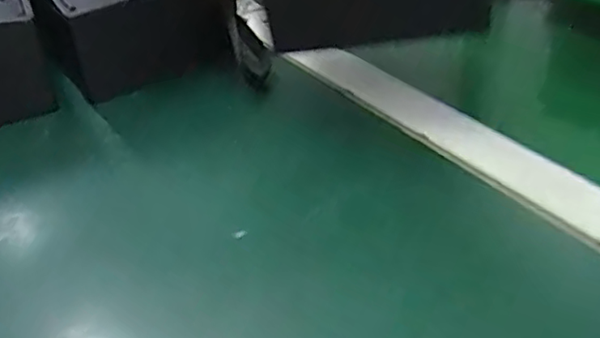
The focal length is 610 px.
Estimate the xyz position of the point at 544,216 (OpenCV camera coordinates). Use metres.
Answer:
(0.140, 0.027, 0.363)

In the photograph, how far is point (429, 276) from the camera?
1.454 ft

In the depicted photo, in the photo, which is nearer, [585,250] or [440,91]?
[585,250]

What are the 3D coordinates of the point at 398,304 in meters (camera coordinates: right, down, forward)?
(0.074, 0.102, 0.467)

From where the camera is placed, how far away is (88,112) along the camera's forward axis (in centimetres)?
46.0

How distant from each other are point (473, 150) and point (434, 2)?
0.098 metres

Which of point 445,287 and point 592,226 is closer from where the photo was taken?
point 592,226

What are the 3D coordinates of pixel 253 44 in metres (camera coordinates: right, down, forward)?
(-0.037, -0.098, 0.479)

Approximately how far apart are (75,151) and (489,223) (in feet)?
0.994

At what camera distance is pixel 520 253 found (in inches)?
14.99

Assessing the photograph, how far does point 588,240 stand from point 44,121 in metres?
0.378

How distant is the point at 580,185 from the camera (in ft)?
1.208

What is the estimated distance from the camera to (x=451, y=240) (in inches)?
16.53

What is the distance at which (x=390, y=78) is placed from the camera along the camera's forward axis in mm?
459

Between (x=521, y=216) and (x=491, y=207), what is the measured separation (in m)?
0.019

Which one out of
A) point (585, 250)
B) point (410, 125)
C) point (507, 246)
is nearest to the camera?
point (585, 250)

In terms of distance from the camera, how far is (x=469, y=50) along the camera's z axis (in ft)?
1.245

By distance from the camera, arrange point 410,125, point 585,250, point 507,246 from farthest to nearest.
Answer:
point 410,125 > point 507,246 > point 585,250

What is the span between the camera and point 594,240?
1.127ft

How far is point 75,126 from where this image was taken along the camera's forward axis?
1.500ft

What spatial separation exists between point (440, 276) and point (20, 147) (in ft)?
1.066

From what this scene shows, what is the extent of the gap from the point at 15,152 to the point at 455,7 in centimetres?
33.2

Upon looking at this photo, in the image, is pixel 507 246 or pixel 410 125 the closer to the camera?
pixel 507 246
